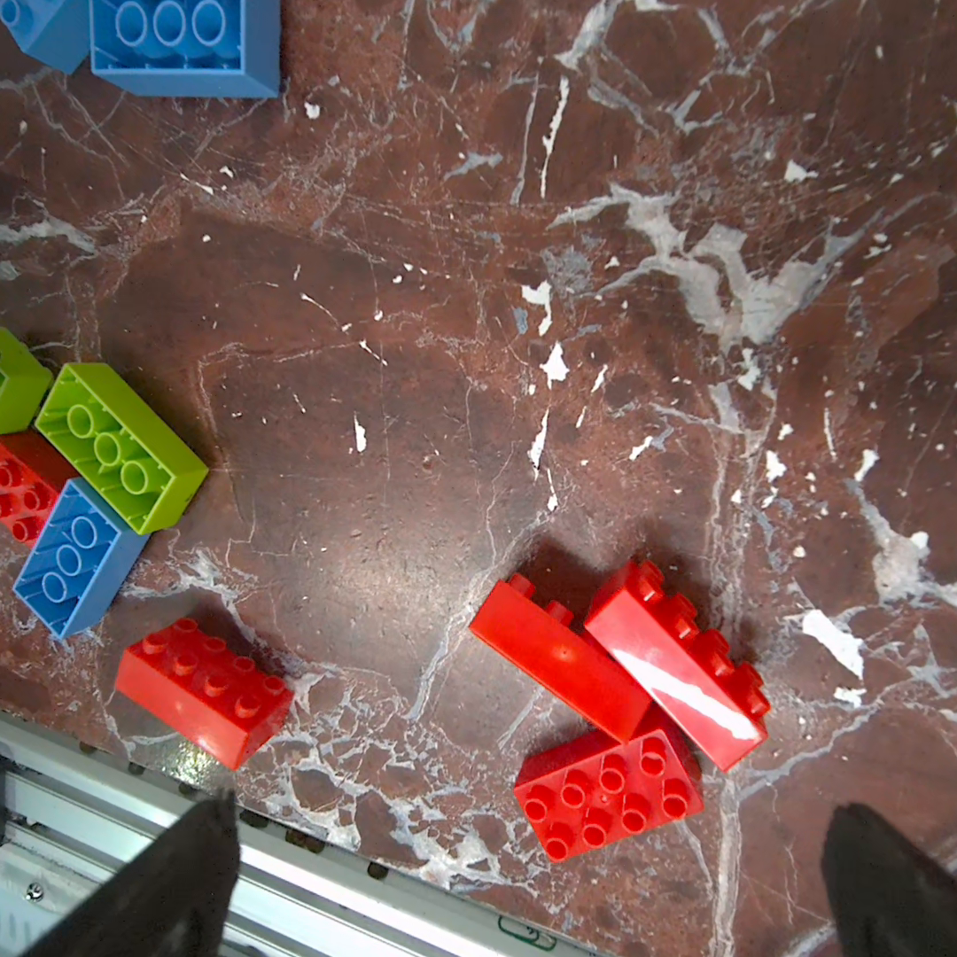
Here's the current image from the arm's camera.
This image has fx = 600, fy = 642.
The camera depth at the lime green lego at (115, 441) is 0.245 m.
The width across the lime green lego at (115, 441) works out to 0.039 m.
